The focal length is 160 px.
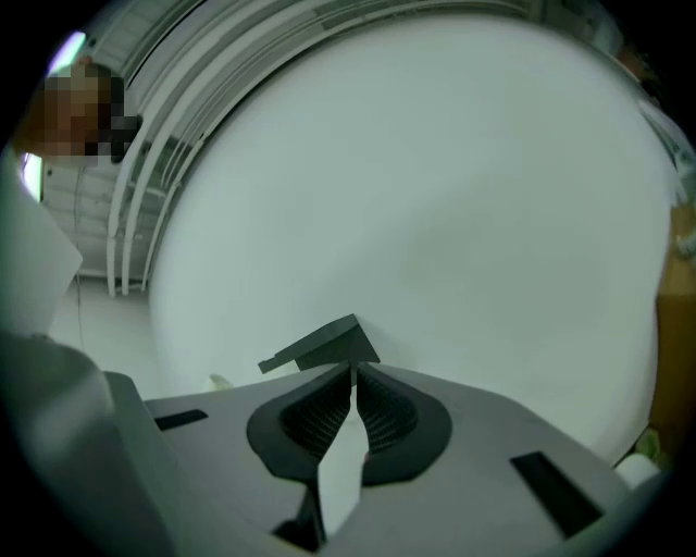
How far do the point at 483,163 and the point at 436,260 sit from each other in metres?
0.22

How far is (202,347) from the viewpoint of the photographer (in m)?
0.52

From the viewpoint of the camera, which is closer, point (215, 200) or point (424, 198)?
point (424, 198)

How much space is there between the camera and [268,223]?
395mm

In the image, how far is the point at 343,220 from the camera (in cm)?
31.5

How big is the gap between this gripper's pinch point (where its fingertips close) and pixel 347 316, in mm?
168

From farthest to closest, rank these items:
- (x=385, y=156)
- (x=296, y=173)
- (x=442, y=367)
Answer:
(x=296, y=173) > (x=385, y=156) > (x=442, y=367)

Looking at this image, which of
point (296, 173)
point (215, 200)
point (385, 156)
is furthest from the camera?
point (215, 200)

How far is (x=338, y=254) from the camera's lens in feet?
1.02

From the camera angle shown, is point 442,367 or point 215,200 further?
point 215,200

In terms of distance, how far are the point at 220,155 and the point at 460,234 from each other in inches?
44.90

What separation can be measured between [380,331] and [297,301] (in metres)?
0.18

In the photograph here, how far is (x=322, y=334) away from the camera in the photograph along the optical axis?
0.21m

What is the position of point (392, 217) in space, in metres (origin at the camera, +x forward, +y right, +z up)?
(0.281, 0.076, 0.111)

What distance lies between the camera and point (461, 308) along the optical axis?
230mm

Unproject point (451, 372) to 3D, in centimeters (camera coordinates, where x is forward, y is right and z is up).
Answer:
(22.4, 16.9, -15.6)

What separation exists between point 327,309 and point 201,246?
674mm

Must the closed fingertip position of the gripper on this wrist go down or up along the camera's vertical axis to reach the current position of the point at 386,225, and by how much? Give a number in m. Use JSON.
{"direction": "up", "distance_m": 0.148}

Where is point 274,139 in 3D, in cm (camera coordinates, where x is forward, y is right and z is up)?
(43.9, -26.1, 48.3)

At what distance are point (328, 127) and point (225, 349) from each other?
2.450 ft

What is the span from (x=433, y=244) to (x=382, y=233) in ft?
0.30

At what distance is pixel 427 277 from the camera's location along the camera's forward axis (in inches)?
9.94

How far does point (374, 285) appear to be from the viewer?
28.3 cm

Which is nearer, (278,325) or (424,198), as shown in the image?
(424,198)

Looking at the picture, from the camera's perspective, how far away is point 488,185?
0.22 meters

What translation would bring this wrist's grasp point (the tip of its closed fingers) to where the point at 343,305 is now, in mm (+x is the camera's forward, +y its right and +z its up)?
(195, -5, 4)

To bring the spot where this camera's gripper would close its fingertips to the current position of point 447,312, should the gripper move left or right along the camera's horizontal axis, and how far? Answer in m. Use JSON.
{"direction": "right", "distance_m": 0.164}
